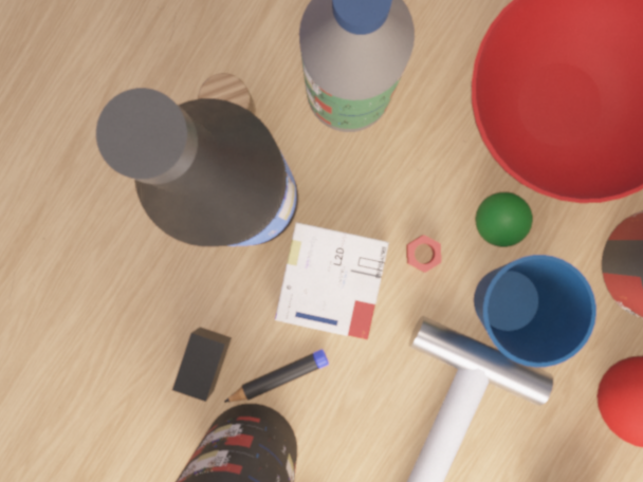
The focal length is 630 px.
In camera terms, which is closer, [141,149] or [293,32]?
[141,149]

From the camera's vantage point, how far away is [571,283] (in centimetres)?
44.2

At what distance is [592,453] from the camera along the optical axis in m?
0.503

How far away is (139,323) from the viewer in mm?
506

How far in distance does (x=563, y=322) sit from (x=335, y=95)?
235mm

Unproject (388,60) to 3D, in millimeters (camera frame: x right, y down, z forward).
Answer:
(38, -102, 357)

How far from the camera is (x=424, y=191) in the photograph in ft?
1.656

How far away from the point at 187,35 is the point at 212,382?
0.905 ft

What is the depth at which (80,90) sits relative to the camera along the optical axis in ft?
1.664

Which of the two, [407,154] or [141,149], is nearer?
[141,149]

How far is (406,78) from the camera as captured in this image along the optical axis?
0.505 metres

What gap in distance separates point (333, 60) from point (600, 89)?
0.260 metres

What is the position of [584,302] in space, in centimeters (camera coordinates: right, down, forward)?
(18.2, 4.3, 43.4)

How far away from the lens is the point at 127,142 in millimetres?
205

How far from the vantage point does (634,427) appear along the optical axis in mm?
449

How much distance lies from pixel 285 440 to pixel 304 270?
12.6 cm
